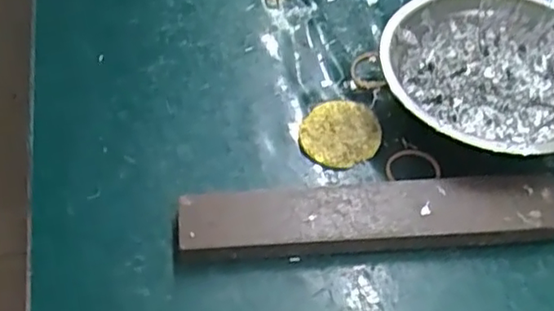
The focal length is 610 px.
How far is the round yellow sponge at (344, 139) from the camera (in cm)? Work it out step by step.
Edges: (297, 135), (382, 135)
Actual size ≈ 5.0 cm
Size in pixels = 382 - 297 = 85 px
Depth = focal length · actual size / size in pixels = 610 · 5.0 / 85 = 35.9 cm
